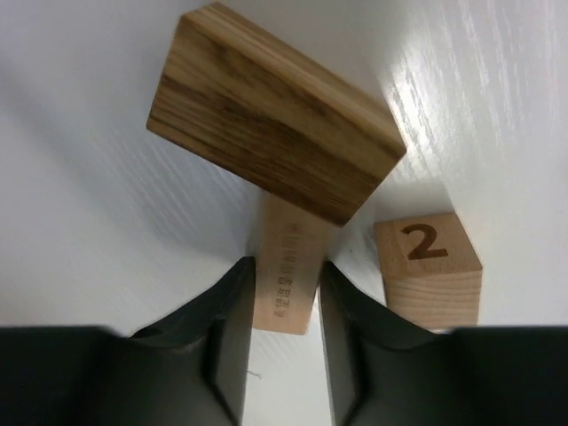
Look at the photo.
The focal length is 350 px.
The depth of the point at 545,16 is 8.9 cm.
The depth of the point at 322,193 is 9.4 cm.
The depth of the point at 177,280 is 16.1 cm.
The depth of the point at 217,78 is 7.8 cm.
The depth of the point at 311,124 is 8.3 cm.
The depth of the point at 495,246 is 13.4 cm.
